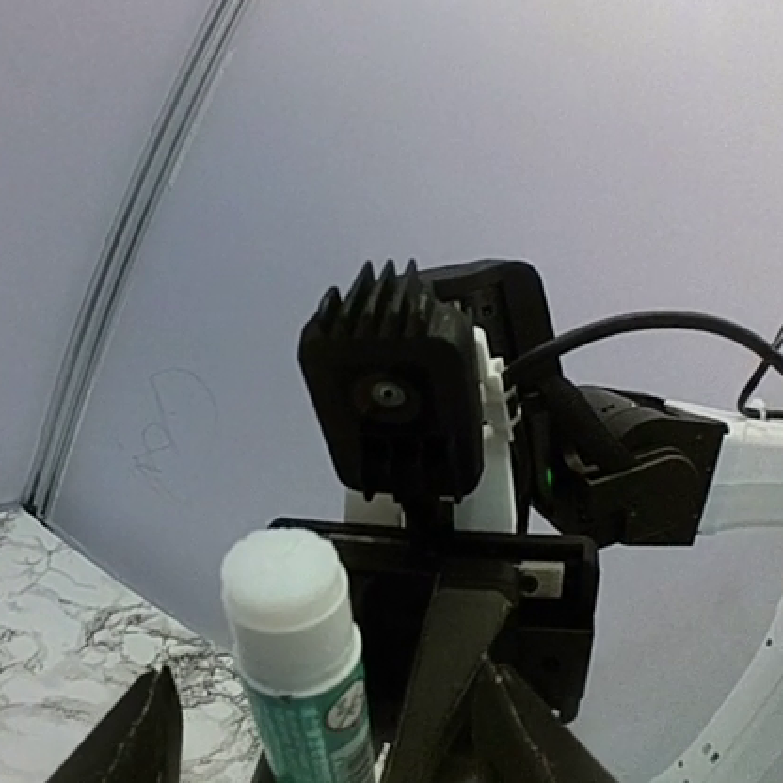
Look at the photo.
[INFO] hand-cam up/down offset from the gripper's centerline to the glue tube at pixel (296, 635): 2.4 cm up
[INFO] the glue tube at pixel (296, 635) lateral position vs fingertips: 0.4 cm left
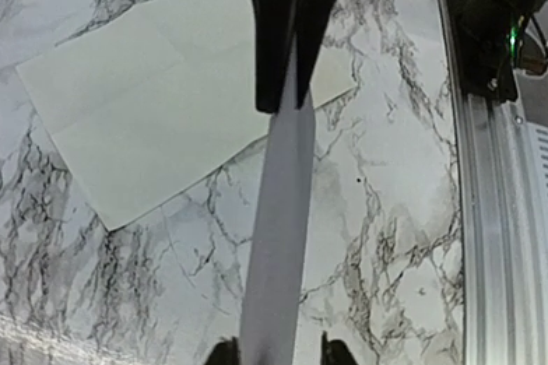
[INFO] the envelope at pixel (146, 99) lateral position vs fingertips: 11.1 cm left
